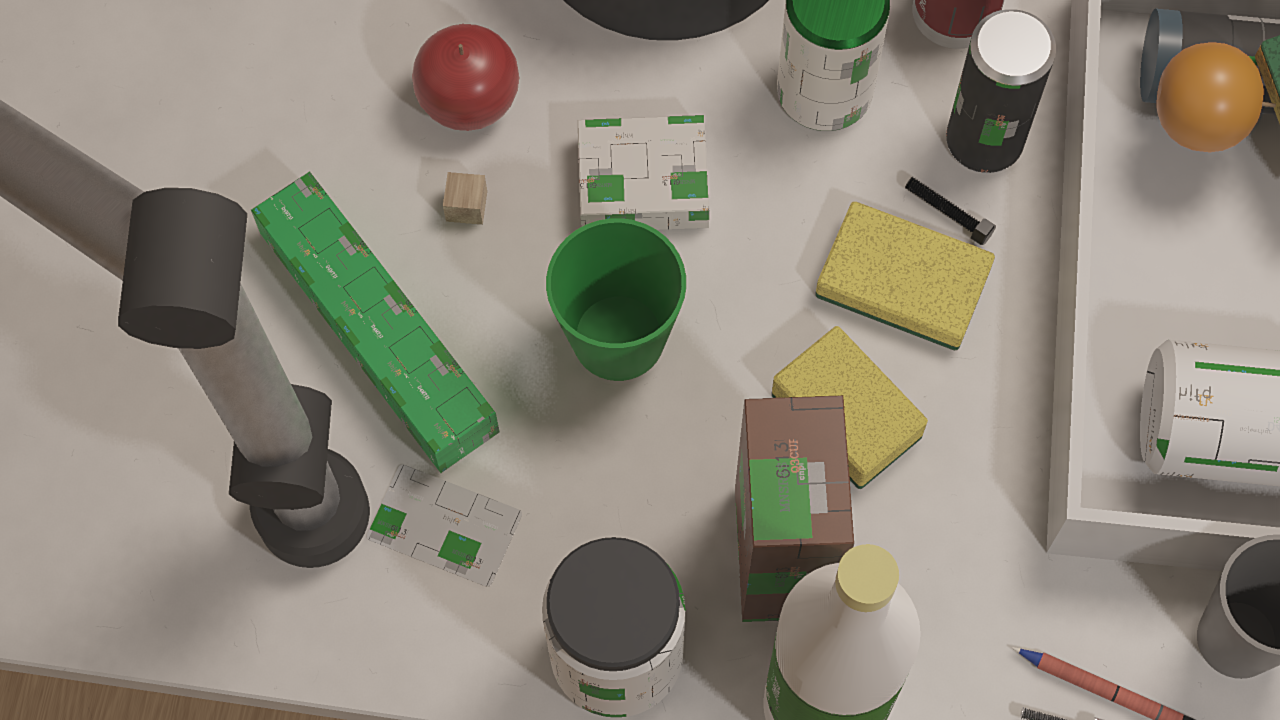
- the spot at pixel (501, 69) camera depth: 147 cm
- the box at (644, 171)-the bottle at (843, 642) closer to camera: the bottle
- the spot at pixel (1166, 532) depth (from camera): 134 cm
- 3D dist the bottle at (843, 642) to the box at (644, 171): 43 cm
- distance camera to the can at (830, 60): 141 cm
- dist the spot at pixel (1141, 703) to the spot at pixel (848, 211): 37 cm
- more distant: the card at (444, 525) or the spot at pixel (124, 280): the card at (444, 525)
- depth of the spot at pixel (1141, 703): 136 cm
